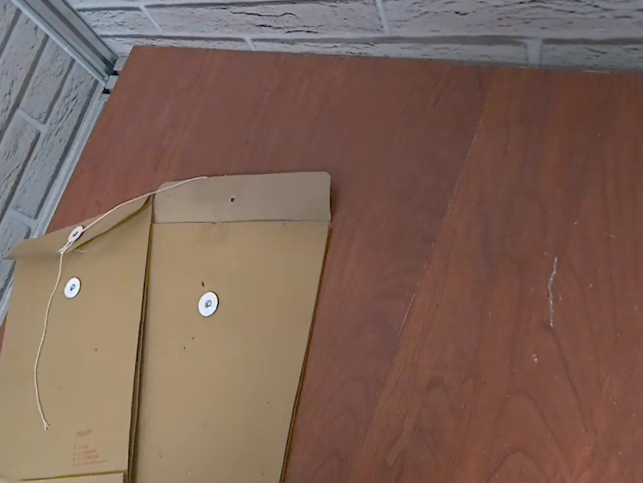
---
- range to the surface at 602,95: 44.5cm
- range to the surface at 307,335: 46.0cm
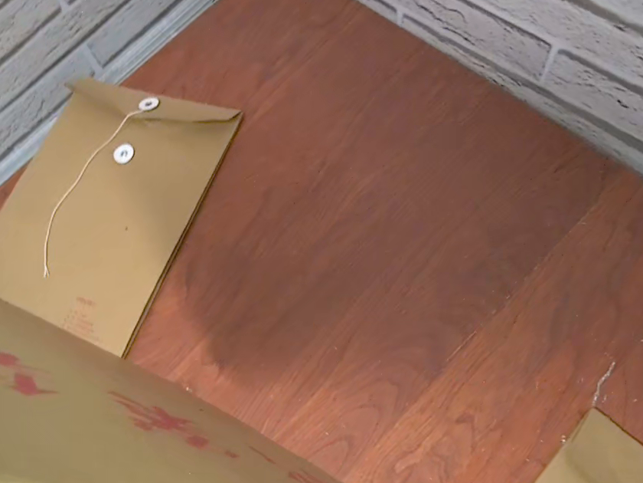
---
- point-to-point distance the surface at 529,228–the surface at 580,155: 8.9cm
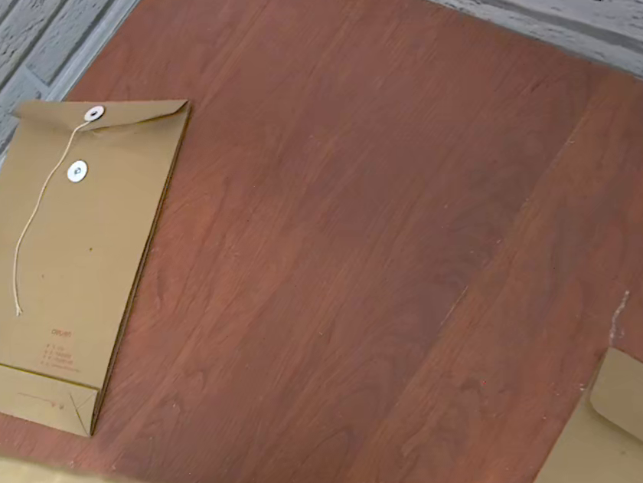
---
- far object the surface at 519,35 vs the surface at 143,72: The surface at 143,72
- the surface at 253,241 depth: 47.6cm
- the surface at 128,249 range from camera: 50.4cm
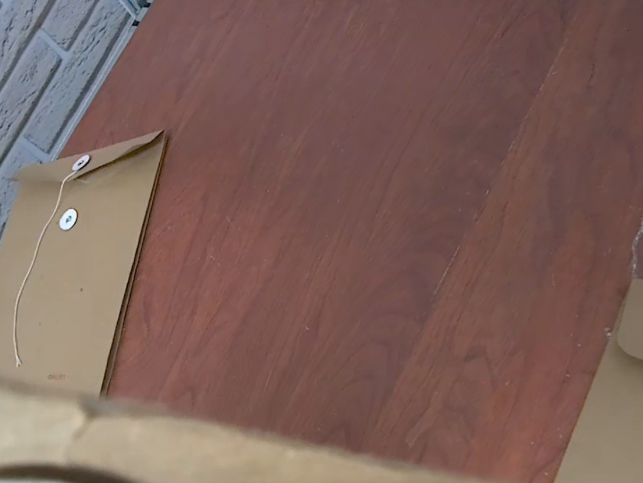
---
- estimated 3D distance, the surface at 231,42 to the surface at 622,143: 39.0cm
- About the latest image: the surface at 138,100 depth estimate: 60.3cm
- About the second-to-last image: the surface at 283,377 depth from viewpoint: 41.8cm
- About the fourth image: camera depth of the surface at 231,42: 57.5cm
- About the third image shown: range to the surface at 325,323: 42.8cm
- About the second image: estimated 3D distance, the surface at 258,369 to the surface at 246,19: 42.4cm
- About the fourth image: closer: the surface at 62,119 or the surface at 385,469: The surface at 385,469
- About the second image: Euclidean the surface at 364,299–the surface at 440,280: 7.1cm
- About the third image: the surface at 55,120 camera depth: 59.5cm
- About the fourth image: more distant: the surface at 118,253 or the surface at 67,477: The surface at 118,253
